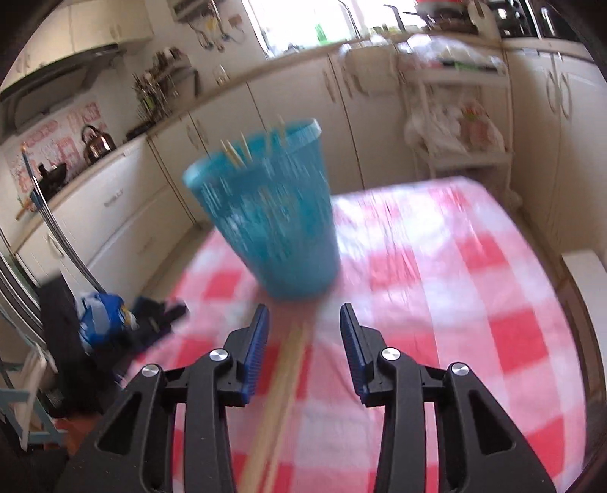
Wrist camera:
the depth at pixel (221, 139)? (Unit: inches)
Its depth is about 40 inches.

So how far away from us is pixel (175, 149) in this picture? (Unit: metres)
Its depth is about 1.10 metres.

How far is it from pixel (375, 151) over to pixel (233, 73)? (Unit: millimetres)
roughly 1119 millimetres

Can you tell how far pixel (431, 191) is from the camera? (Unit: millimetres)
Roughly 317 millimetres from the viewpoint.

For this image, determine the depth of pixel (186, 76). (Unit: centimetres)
Approximately 113 centimetres.

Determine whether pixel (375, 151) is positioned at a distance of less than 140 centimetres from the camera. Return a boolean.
true

